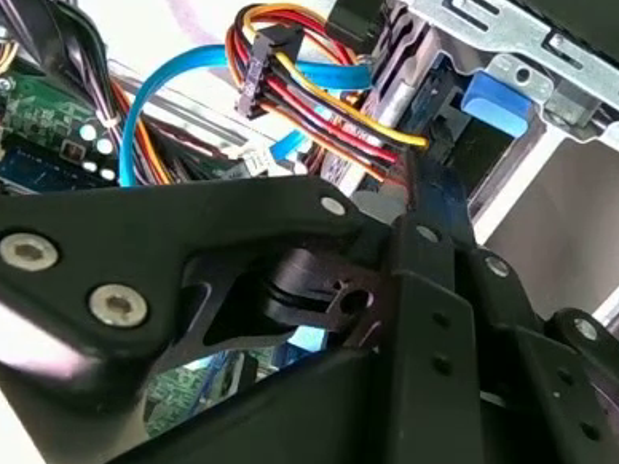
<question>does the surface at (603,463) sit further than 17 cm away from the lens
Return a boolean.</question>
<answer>False</answer>
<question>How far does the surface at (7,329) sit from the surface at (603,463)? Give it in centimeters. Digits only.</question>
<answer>7.1</answer>
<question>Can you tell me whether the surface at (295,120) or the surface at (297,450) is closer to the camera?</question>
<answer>surface at (297,450)</answer>
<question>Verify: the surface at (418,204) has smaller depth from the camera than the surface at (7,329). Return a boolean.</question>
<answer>False</answer>
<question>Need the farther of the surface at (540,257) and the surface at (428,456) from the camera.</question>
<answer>surface at (540,257)</answer>
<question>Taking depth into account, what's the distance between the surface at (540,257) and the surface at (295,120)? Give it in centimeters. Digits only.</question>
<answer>14.5</answer>
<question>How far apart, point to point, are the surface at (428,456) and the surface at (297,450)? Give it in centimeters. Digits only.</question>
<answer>1.5</answer>
